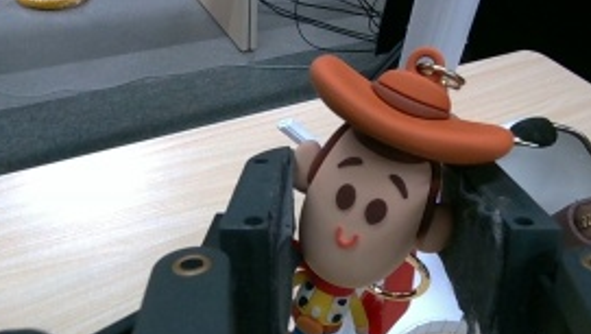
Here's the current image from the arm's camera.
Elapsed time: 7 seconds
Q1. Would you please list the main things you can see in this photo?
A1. I can see a cartoon cowboy keychain, dark gripper jaws, a light wooden table, some cables and a grey floor.

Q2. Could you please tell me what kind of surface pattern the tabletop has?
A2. The tabletop has a light wood-grain pattern.

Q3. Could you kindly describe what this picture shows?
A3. A dark robotic gripper is positioned around a cartoon cowboy keychain with an orange hat, above a light wooden table.

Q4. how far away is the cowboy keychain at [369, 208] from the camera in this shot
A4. Around 0.09 m.

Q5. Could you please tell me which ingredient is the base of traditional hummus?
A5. Chickpeas

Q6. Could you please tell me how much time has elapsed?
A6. 7 seconds

